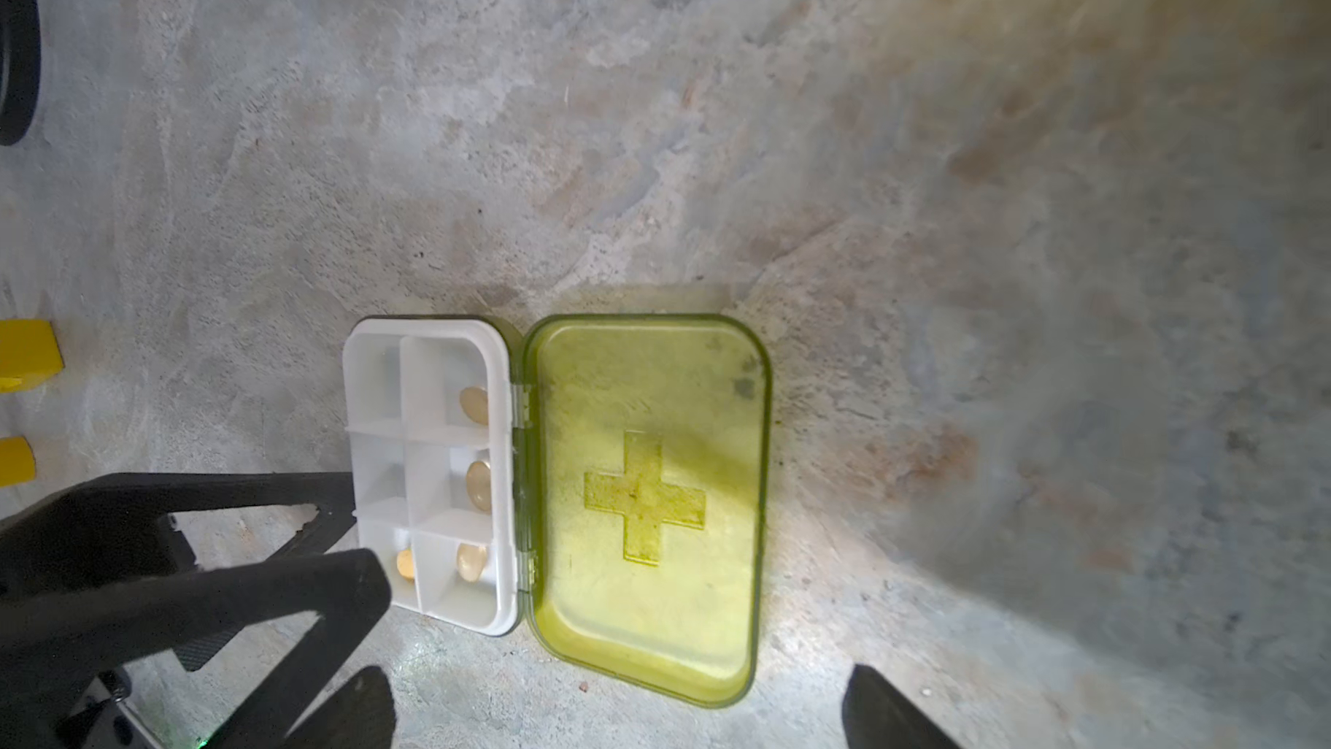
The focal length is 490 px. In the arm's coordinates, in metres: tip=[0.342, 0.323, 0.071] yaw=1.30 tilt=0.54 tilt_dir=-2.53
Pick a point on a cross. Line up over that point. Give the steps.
Cross: pixel (633, 495)
Spot straight below the gripper: (690, 570)
Gap right in the image: about -0.018 m
Gap up in the image: about 0.019 m
Image right, in the arm's axes = (cos(yaw), sin(yaw)) = (cos(1.30), sin(1.30)) = (0.267, 0.964)
Image up, in the arm's axes = (-sin(yaw), cos(yaw)) = (-0.964, 0.267)
Move = gap right * image right + gap up * image up = -0.018 * (0.267, 0.964) + 0.019 * (-0.964, 0.267) = (-0.023, -0.012) m
Goal = tip + move = (0.342, 0.323) + (-0.023, -0.012) = (0.319, 0.311) m
Length of the move = sqrt((-0.023)^2 + (-0.012)^2) = 0.026 m
Already lined up (within 0.02 m)? 0.026 >= 0.02, so no
